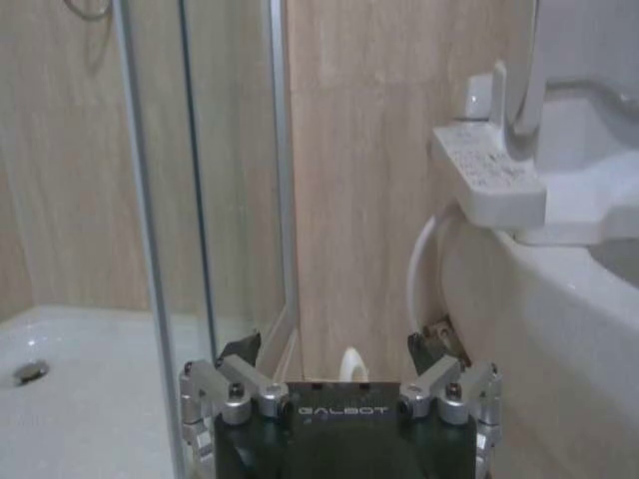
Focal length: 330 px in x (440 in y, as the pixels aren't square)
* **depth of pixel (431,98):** 0.715 metres.
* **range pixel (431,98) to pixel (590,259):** 0.462 metres.
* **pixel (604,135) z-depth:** 0.400 metres.
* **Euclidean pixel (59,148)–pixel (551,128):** 1.164 metres.
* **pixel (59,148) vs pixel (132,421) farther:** Pixel (59,148).
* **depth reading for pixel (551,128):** 0.403 metres.
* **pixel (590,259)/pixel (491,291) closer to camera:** Pixel (590,259).
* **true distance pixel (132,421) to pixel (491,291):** 0.747 metres.
